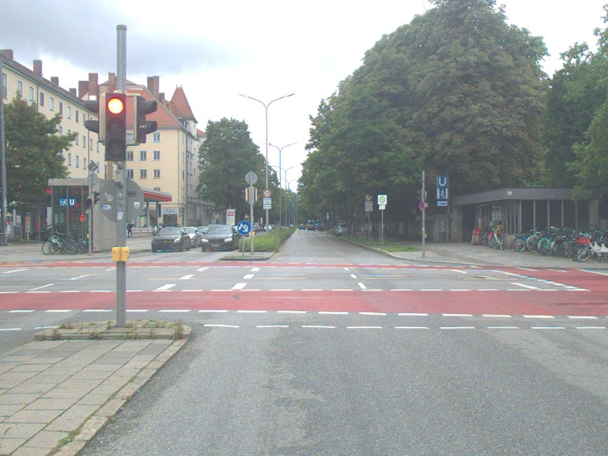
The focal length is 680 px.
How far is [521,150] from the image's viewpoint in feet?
154

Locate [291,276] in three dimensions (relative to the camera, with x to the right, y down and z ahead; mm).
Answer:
(-355, 1325, 19430)

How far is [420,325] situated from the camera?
1035cm

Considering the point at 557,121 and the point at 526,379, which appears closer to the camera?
the point at 526,379

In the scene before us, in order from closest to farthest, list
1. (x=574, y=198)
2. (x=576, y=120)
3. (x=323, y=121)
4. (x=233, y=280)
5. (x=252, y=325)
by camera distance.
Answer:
1. (x=252, y=325)
2. (x=233, y=280)
3. (x=574, y=198)
4. (x=576, y=120)
5. (x=323, y=121)

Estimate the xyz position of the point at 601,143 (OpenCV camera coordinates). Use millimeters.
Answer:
(12812, -3489, 28997)

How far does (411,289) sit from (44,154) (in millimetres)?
41695

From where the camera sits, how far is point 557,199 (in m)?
39.2

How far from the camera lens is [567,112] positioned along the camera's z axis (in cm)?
3772

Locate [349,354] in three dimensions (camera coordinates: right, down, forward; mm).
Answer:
(537, 1411, 7950)

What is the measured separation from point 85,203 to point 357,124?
751 inches

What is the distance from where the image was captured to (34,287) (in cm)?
1691

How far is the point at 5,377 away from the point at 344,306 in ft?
23.1

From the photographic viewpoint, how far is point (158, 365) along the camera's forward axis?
282 inches

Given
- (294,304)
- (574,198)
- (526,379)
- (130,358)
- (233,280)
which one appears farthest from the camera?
(574,198)

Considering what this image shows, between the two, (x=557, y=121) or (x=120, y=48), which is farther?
(x=557, y=121)

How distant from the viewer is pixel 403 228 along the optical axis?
7050 cm

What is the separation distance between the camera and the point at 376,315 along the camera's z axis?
1123 centimetres

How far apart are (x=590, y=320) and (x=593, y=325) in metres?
0.55

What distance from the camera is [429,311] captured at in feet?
38.8

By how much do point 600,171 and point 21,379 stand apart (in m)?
28.8

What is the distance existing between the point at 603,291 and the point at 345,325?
7.91 meters

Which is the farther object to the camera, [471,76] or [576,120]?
[471,76]
